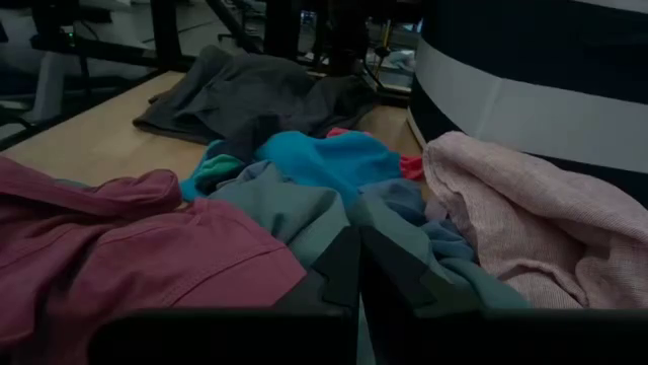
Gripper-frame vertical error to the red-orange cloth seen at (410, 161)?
3.0 in down
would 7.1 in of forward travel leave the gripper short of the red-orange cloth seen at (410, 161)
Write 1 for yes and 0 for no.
1
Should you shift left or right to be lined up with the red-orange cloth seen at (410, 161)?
right
